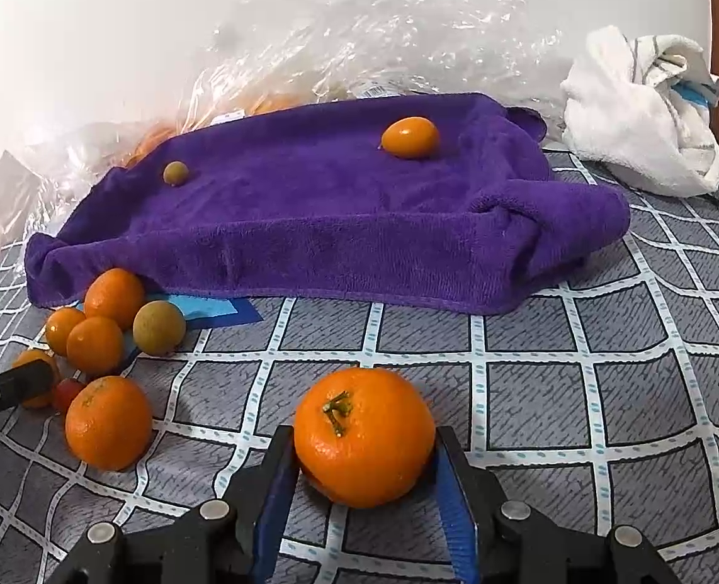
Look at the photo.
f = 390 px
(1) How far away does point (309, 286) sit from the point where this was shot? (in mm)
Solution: It's roughly 179 mm from the lens.
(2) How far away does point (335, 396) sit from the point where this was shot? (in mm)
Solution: It's roughly 102 mm from the lens.
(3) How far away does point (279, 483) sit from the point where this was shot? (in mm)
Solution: It's roughly 84 mm from the lens.
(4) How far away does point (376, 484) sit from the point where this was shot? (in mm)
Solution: It's roughly 91 mm from the lens.
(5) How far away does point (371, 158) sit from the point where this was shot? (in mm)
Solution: It's roughly 283 mm from the lens.
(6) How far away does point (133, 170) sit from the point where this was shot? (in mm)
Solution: It's roughly 328 mm from the lens.
